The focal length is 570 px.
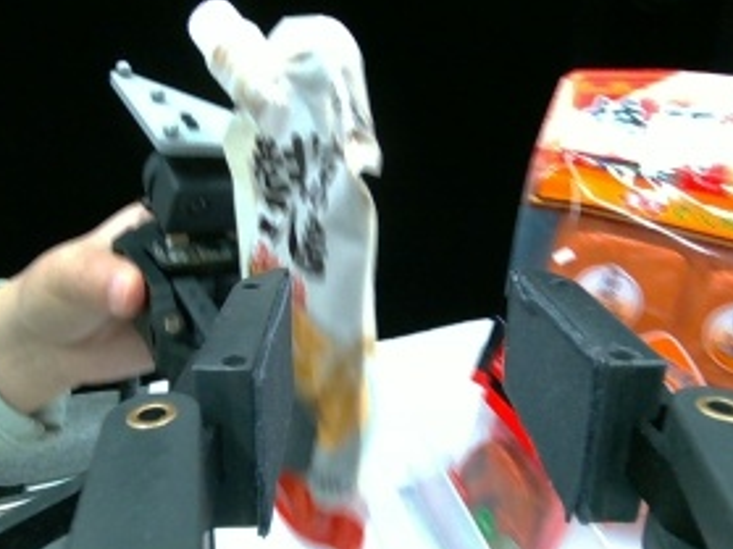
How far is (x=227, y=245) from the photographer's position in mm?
242

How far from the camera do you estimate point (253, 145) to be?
0.540ft

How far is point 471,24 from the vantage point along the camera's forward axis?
113.7cm

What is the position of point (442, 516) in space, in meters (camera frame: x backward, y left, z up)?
(-0.337, -0.045, -0.143)

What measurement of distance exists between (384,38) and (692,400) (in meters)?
1.125

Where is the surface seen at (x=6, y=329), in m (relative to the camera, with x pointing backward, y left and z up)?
(-0.275, 0.177, -0.027)

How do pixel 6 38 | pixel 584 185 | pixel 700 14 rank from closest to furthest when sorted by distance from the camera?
pixel 584 185 < pixel 6 38 < pixel 700 14

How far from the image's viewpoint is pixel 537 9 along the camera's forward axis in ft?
3.832

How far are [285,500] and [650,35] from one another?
1.403 metres

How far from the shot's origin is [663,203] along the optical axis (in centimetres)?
30.3

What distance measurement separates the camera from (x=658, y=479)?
0.231ft

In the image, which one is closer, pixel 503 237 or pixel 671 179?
pixel 671 179

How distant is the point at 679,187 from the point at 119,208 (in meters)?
0.996

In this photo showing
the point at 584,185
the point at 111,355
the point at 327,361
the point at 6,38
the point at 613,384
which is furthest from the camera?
the point at 6,38

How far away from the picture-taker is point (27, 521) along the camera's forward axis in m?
0.060

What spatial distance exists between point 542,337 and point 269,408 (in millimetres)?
43

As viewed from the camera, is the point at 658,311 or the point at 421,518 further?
the point at 421,518

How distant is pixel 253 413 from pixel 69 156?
1.091 meters

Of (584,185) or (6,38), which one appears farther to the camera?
(6,38)

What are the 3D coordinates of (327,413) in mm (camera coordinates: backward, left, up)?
(-161, 11, -39)

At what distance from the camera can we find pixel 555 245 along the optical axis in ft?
1.070

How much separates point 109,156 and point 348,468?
3.328 feet

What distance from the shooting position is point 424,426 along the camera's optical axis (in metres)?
0.354
